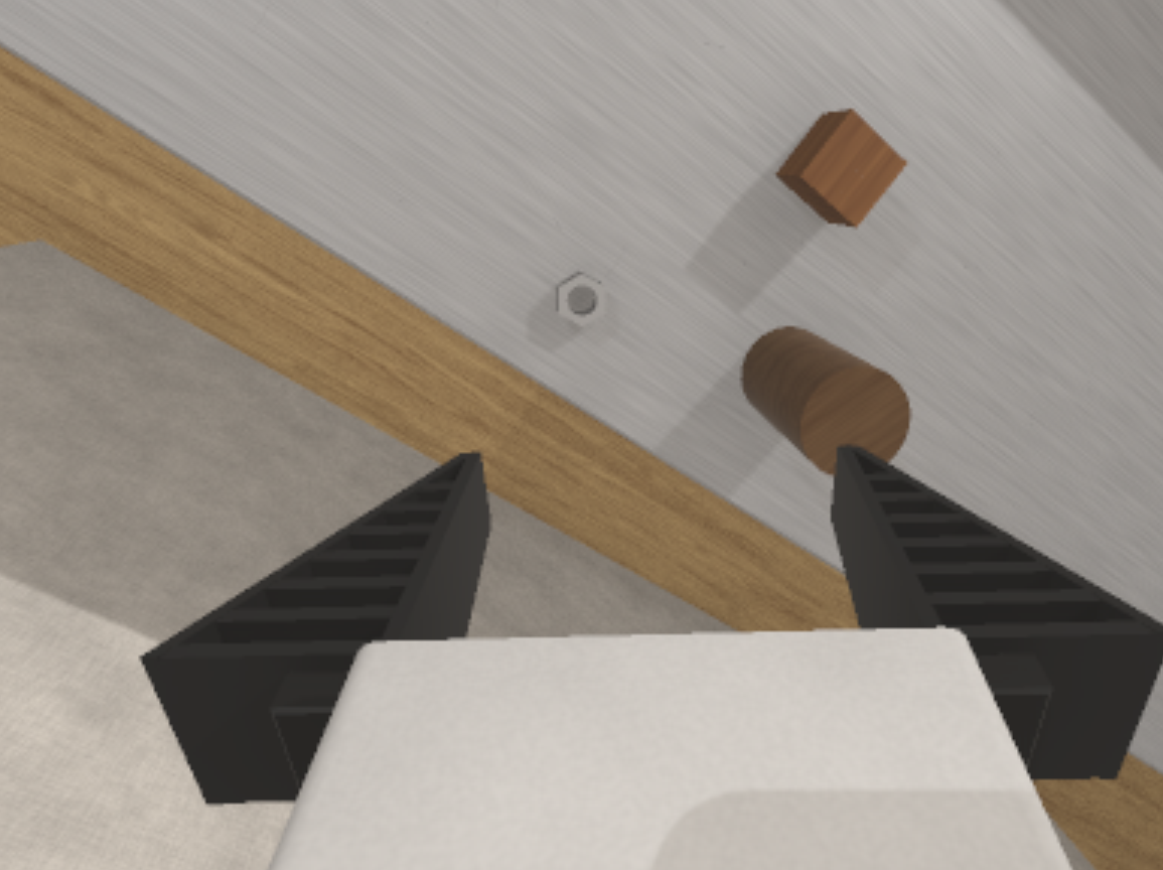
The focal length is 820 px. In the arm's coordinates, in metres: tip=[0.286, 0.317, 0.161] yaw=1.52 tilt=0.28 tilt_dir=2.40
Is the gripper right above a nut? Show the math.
Nut: pixel (581, 315)
Where the gripper would land: (566, 300)
Gap right in the image ≈ 0.006 m
Gap up in the image ≈ -0.007 m
Image right, in the arm's axes = (cos(yaw), sin(yaw)) = (cos(1.52), sin(1.52)) = (0.051, 0.999)
Image up, in the arm's axes = (-sin(yaw), cos(yaw)) = (-0.999, 0.051)
Move = gap right × image right + gap up × image up = 0.006 × (0.051, 0.999) + (-0.007) × (-0.999, 0.051) = (0.007, 0.006) m
Goal = tip + move = (0.286, 0.317) + (0.007, 0.006) = (0.293, 0.323) m
Length of the move = √(0.007² + 0.006²) = 0.009 m
Lined up (within 0.02 m)? 0.009 < 0.02, so yes
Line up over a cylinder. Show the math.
Cylinder: pixel (823, 397)
Where the gripper would land: (566, 300)
Gap right in the image ≈ 0.087 m
Gap up in the image ≈ -0.029 m
Image right, in the arm's axes = (cos(yaw), sin(yaw)) = (cos(1.52), sin(1.52)) = (0.051, 0.999)
Image up, in the arm's axes = (-sin(yaw), cos(yaw)) = (-0.999, 0.051)
Move = gap right × image right + gap up × image up = 0.087 × (0.051, 0.999) + (-0.029) × (-0.999, 0.051) = (0.033, 0.085) m
Goal = tip + move = (0.286, 0.317) + (0.033, 0.085) = (0.319, 0.402) m
Length of the move = √(0.033² + 0.085²) = 0.091 m
Already lined up (within 0.02 m)? 0.091 ≥ 0.02, so no
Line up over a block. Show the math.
Block: pixel (841, 167)
Where the gripper would land: (566, 300)
Gap right in the image ≈ 0.110 m
Gap up in the image ≈ 0.051 m
Image right, in the arm's axes = (cos(yaw), sin(yaw)) = (cos(1.52), sin(1.52)) = (0.051, 0.999)
Image up, in the arm's axes = (-sin(yaw), cos(yaw)) = (-0.999, 0.051)
Move = gap right × image right + gap up × image up = 0.110 × (0.051, 0.999) + 0.051 × (-0.999, 0.051) = (-0.045, 0.112) m
Goal = tip + move = (0.286, 0.317) + (-0.045, 0.112) = (0.241, 0.429) m
Length of the move = √((-0.045)² + 0.112²) = 0.121 m
Already lined up (within 0.02 m)? 0.121 ≥ 0.02, so no
